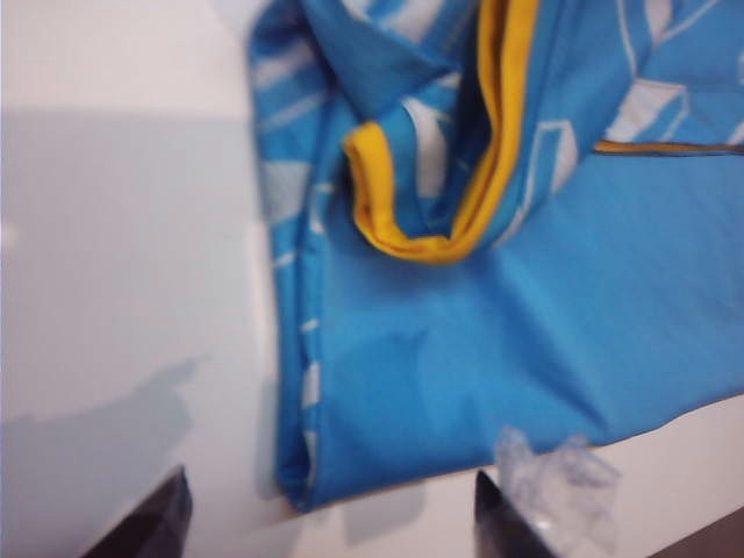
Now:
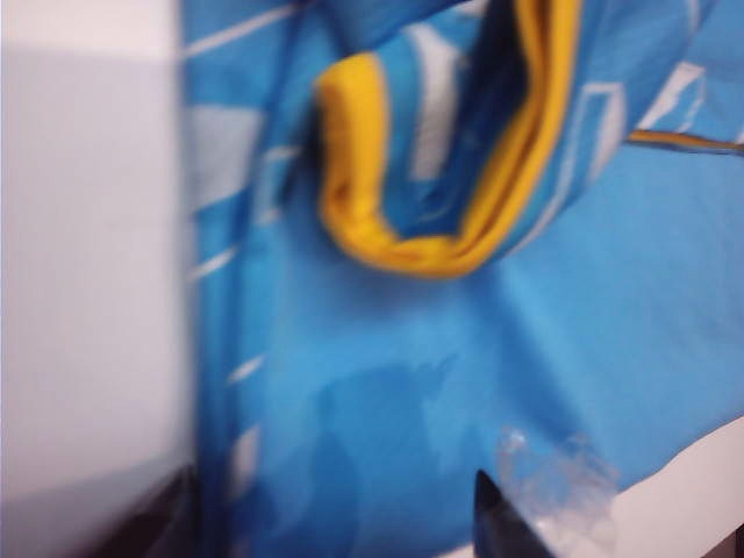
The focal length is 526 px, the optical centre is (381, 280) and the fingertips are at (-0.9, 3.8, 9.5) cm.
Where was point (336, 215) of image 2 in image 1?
[363, 226]
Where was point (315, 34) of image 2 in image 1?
[341, 109]
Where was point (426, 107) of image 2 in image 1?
[421, 150]
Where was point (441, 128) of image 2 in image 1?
[436, 162]
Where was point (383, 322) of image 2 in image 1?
[407, 298]
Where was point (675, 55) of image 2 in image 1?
[622, 90]
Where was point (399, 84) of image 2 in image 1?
[399, 137]
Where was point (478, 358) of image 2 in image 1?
[484, 328]
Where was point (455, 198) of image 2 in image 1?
[453, 207]
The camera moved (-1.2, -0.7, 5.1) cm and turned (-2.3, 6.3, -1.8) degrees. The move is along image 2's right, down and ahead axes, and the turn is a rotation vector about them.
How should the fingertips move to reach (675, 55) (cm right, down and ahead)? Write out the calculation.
In image 1: (622, 90)
Lens distortion: small
Corrected for the turn = (622, 90) rotated by (2.3, -6.3, 1.8) degrees = (564, 81)
Parallax in x = 564 - 675 = -111 px
Pixels from centre = 564 - 381 = 183 px
Depth = (focal length * move right - pixels from centre * move ahead) / parallax = (526 * (-1.2) - 183 * 5.1) / (-111) = (-631.2 - 933.3) / (-111) = -1564.5 / (-111) = 14.1 cm
Right of the camera = (x - centre x) * depth / focal length = (675 - 381) * 14.1 / 526 = 7.9 cm
Down from the camera = (y - centre y) * depth / focal length = (55 - 280) * 14.1 / 526 = -6.0 cm
Offset = (right, down, depth) - fingertips = (7.9, -6.0, 14.1) - (-0.9, 3.8, 9.5) = (8.8, -9.8, 4.6) cm
Between the fingers? no
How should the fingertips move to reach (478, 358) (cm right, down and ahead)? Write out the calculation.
In image 1: (484, 328)
Lens distortion: small
Corrected for the turn = (484, 328) rotated by (2.3, -6.3, 1.8) degrees = (424, 308)
Parallax in x = 424 - 478 = -54 px
Pixels from centre = 424 - 381 = 43 px
Depth = (focal length * move right - pixels from centre * move ahead) / parallax = (526 * (-1.2) - 43 * 5.1) / (-54) = (-631.2 - 219.3) / (-54) = -850.5 / (-54) = 15.8 cm
Right of the camera = (x - centre x) * depth / focal length = (478 - 381) * 15.8 / 526 = 2.9 cm
Down from the camera = (y - centre y) * depth / focal length = (358 - 280) * 15.8 / 526 = 2.3 cm
Offset = (right, down, depth) - fingertips = (2.9, 2.3, 15.8) - (-0.9, 3.8, 9.5) = (3.8, -1.5, 6.3) cm
Between the fingers? no
